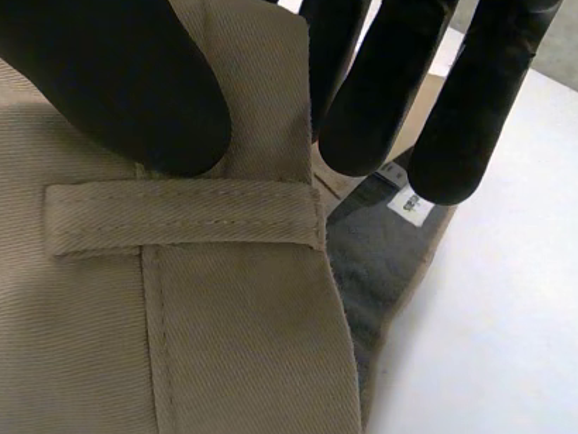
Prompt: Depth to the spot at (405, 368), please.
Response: 182 mm

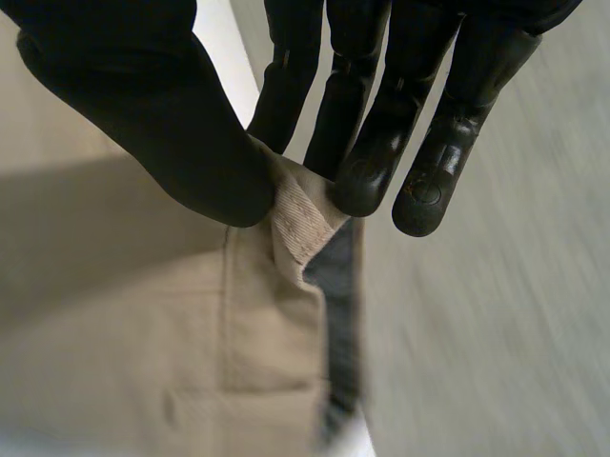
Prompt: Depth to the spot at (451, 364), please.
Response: 566 mm

